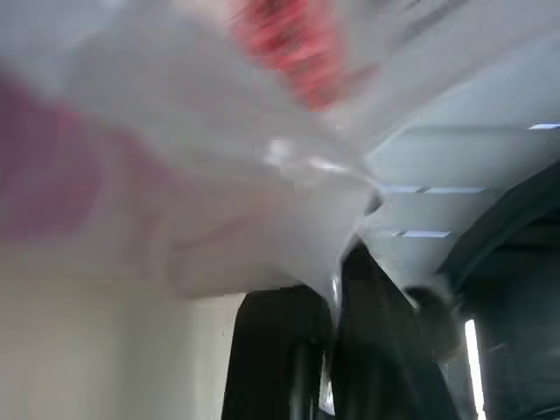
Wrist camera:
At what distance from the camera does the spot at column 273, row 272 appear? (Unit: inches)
Roughly 2.6 in.
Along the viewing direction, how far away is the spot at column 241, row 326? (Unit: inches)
About 2.3 in from the camera.
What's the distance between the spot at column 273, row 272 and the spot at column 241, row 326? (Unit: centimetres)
Best guess: 1.2 cm.
